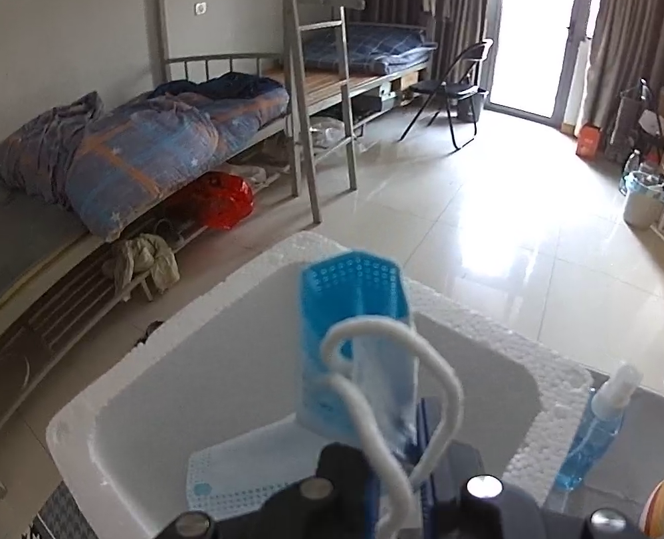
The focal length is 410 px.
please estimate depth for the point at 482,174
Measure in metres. 2.278m
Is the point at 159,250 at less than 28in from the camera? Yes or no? no
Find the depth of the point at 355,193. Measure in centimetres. 210.5cm
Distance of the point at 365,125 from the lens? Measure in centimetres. 285.4cm
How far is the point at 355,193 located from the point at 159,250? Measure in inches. 41.0in
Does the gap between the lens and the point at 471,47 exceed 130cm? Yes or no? yes
